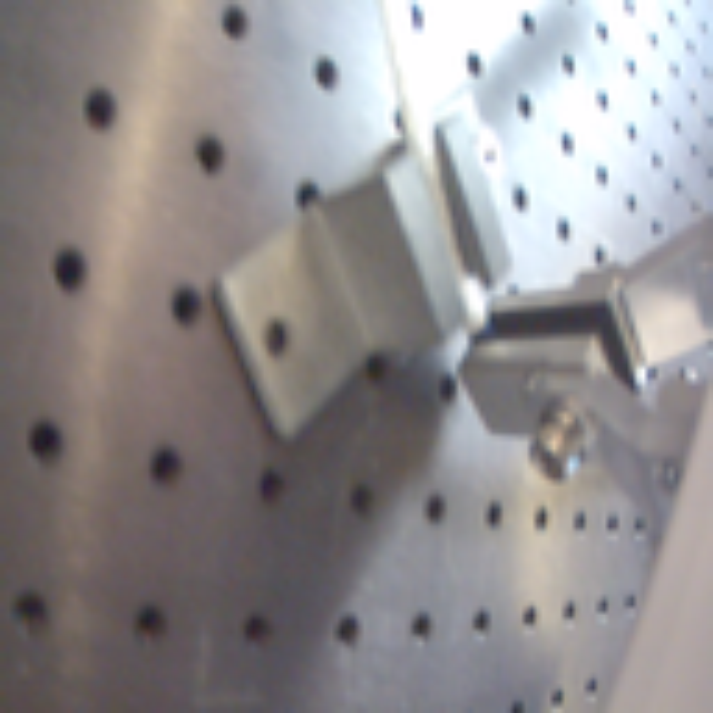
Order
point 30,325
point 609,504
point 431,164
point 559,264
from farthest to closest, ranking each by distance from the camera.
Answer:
point 609,504
point 559,264
point 431,164
point 30,325

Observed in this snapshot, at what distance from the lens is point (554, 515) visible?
0.606 ft

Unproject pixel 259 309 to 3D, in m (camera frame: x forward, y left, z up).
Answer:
(0.118, 0.021, 0.008)

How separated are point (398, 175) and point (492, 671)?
0.119 m

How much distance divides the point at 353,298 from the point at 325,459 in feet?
0.092

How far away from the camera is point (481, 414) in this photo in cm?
13.8

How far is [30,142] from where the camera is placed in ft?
0.306

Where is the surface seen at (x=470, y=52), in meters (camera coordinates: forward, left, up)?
(0.165, -0.033, 0.070)

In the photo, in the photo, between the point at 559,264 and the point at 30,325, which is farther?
the point at 559,264

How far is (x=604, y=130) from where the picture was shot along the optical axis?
0.682 feet

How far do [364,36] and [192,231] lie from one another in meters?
0.060

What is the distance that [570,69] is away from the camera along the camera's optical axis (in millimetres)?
199

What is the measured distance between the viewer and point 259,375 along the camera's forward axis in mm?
119

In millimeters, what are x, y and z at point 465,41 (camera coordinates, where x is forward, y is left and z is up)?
(161, -30, 71)

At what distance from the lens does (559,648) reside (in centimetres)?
18.9

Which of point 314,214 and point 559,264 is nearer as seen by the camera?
point 314,214

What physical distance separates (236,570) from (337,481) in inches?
1.12

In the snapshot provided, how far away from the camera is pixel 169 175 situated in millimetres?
110

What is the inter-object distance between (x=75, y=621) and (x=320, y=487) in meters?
0.058

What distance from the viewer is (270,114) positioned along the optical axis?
123 mm

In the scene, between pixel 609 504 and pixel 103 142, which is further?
pixel 609 504

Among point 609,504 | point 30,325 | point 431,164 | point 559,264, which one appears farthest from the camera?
point 609,504

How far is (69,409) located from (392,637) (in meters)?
0.089
